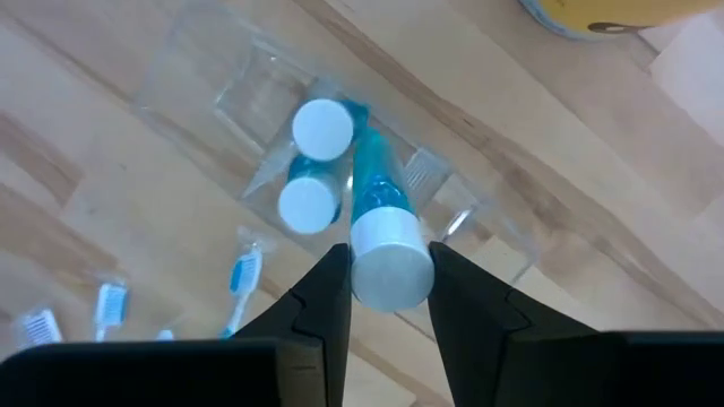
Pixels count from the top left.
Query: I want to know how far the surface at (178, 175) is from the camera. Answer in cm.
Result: 23.7 cm
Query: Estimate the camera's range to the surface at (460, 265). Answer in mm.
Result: 90 mm
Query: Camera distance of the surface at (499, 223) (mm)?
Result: 241 mm
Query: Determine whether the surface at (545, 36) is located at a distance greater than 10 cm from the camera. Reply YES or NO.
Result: YES
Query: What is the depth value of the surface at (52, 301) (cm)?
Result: 25.9 cm
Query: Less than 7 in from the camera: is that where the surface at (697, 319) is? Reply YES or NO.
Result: NO
